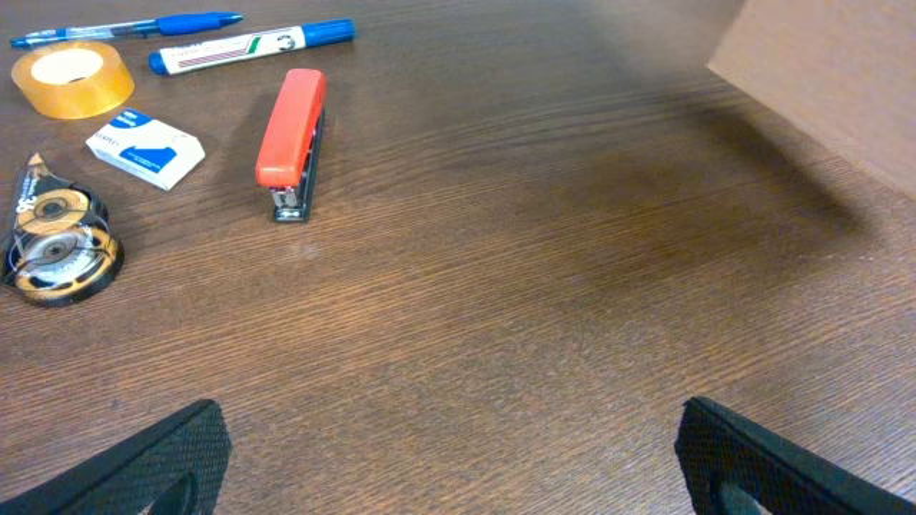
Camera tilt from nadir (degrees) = 35 deg
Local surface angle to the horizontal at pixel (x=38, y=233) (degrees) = 7 deg
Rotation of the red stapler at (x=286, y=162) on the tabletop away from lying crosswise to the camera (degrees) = 87 deg
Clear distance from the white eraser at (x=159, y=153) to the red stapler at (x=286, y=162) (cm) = 4.6 cm
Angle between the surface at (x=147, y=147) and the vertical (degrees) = 84 deg
